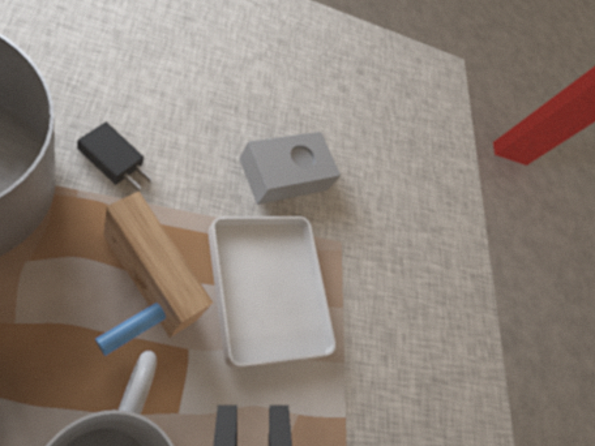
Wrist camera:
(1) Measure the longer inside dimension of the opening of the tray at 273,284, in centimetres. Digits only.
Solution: 12
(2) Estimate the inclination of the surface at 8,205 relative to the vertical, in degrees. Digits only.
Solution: 1
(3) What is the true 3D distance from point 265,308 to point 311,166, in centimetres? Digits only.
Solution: 14
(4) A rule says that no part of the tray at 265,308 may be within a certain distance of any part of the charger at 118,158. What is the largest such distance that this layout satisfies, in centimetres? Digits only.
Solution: 6
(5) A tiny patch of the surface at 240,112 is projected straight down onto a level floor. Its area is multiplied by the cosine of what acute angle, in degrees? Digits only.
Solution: 0
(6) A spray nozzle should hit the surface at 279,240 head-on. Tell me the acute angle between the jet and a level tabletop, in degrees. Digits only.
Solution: 90
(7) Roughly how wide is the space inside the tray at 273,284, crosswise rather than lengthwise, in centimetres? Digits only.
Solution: 9
